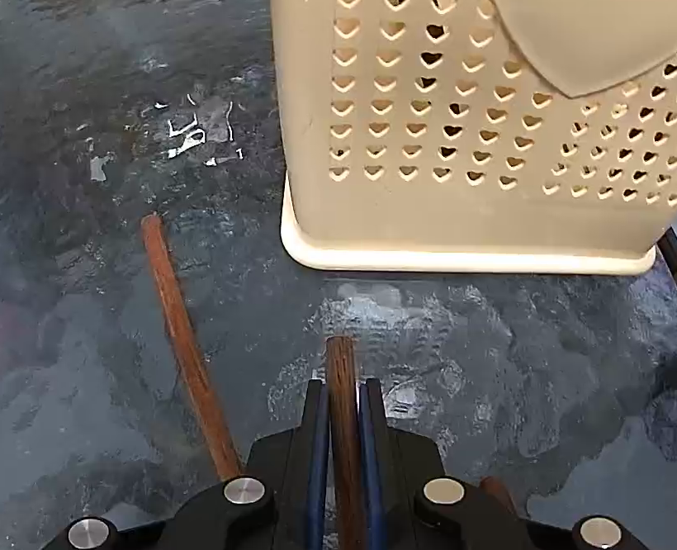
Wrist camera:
What's the range from the camera to the brown wooden chopstick near column 343, row 369 in cm? No need to be exact. Reply in plain English.

The picture puts the brown wooden chopstick near column 343, row 369 at a depth of 13 cm.

For this image, determine the depth of the cream perforated utensil holder near column 513, row 39. [cm] No need to be exact. Reply in plain English.

From where the picture was taken, the cream perforated utensil holder near column 513, row 39 is about 9 cm away.

How much distance separates the camera from the point at column 172, row 213 in cm? No need to be exact. Reply in plain English.

The camera sees the point at column 172, row 213 at a depth of 17 cm.

In terms of depth, which comes first from the camera: the point at column 327, row 323 or the point at column 59, row 48? Reply in plain English.

Between the point at column 327, row 323 and the point at column 59, row 48, the lens is nearest to the point at column 327, row 323.

Range to the point at column 565, row 45 in cm? No need to be exact. Reply in plain English.

The depth of the point at column 565, row 45 is 9 cm.

